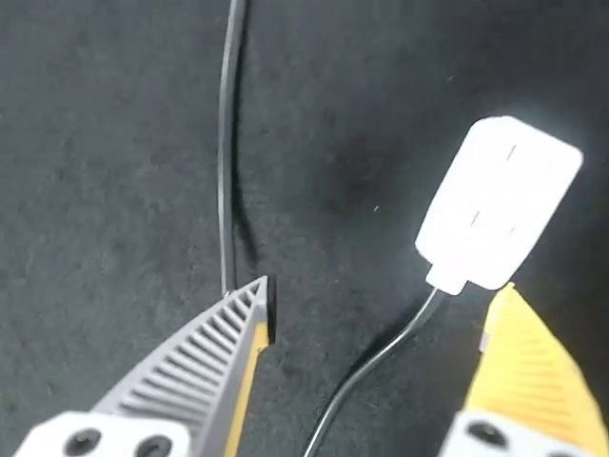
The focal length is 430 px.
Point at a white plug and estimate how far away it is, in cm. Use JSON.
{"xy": [508, 178], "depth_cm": 13.0}
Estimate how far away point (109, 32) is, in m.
0.148
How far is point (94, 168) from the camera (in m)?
0.157
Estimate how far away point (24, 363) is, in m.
0.175
